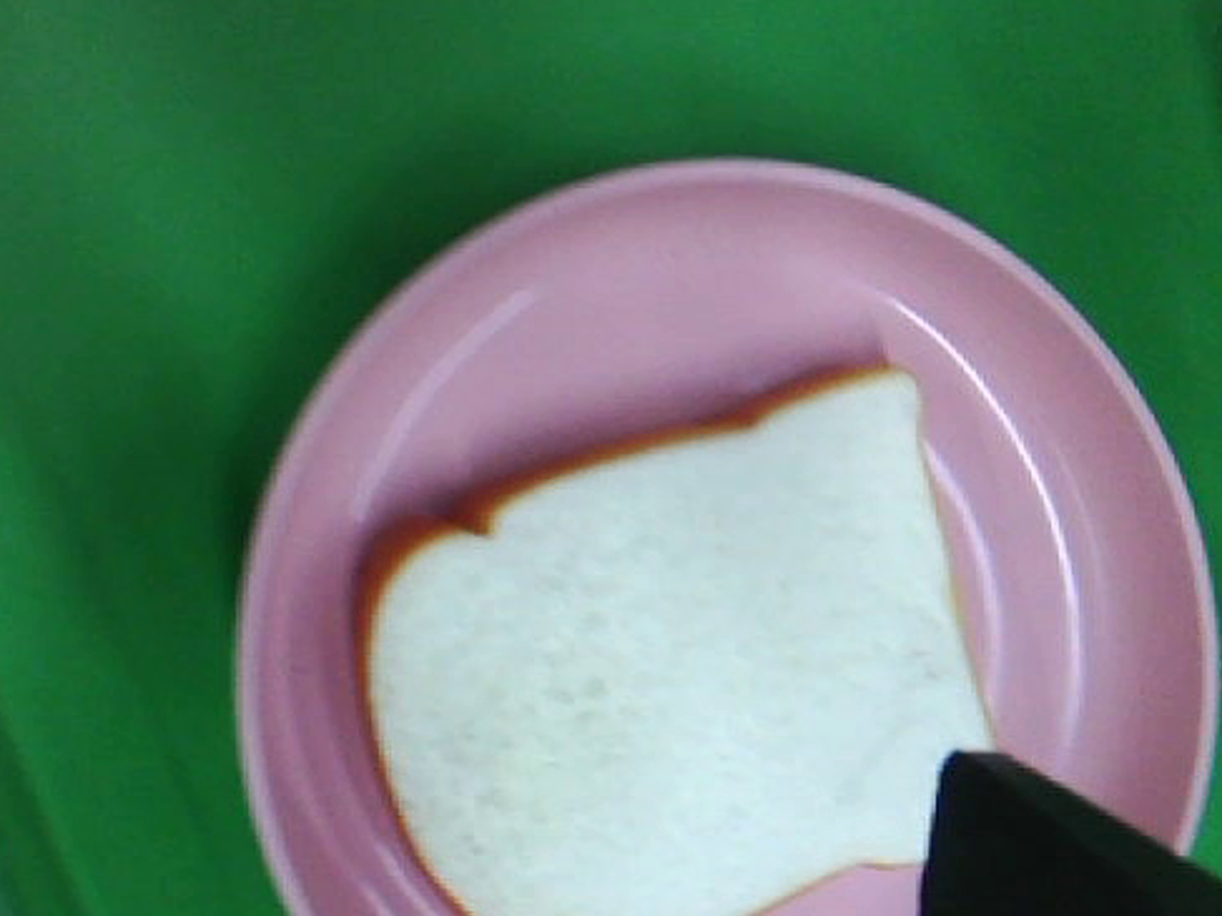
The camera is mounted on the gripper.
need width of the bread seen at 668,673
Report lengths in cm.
12.8 cm wide.

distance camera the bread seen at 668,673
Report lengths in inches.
Maybe 10.0 in.

